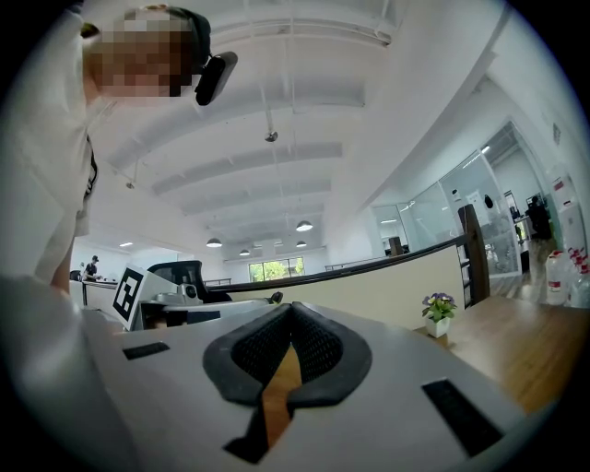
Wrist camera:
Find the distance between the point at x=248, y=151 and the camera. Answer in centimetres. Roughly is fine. 289cm
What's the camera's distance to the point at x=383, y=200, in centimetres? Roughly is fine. 353cm
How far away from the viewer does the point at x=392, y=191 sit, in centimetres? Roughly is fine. 322cm
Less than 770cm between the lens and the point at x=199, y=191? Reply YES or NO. YES
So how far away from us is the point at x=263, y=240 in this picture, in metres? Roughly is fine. 6.43m
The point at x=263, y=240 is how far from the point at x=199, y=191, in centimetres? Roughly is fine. 350cm
